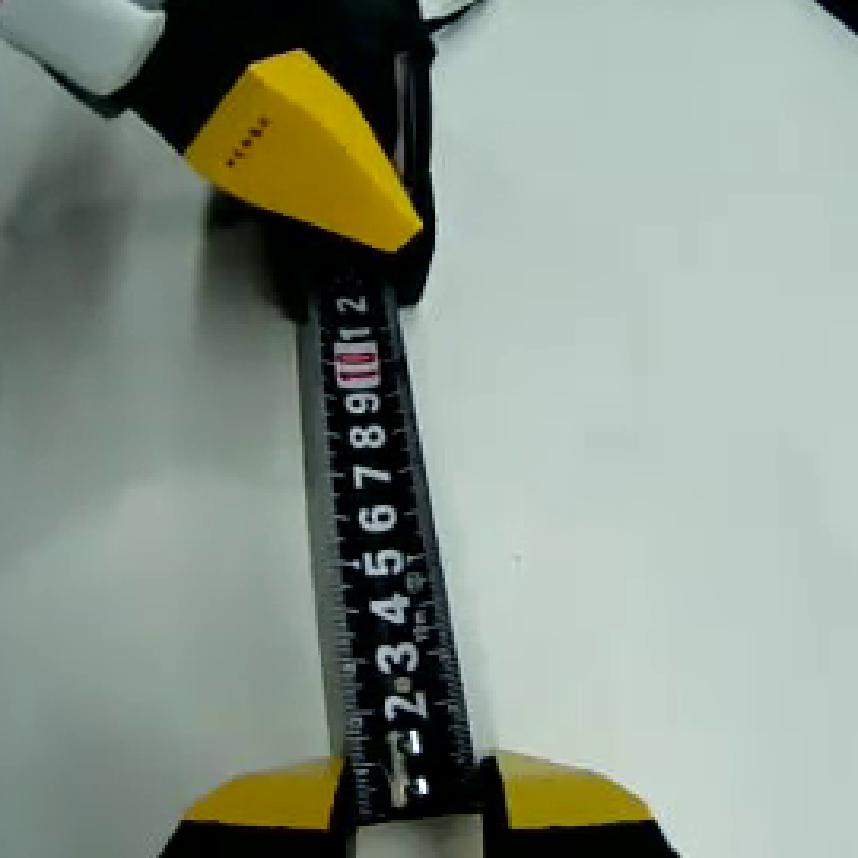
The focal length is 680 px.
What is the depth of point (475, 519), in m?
0.151
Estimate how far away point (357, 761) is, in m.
0.109
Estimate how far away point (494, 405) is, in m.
0.166
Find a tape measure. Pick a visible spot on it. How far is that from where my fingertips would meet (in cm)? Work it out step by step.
Where the fingertips would meet: pixel (418, 750), depth ≈ 12.5 cm
Tape measure: pixel (382, 599), depth ≈ 12.5 cm
Ahead = object depth − fingertip depth = 12.5 − 12.5 = 0.0 cm
Right of the fingertips ≈ -0.7 cm
Down from the fingertips ≈ -3.2 cm
Straight-line distance = √(ahead² + right² + down²) = √(0.0² + (-0.7)² + (-3.2)²) = 3.3 cm
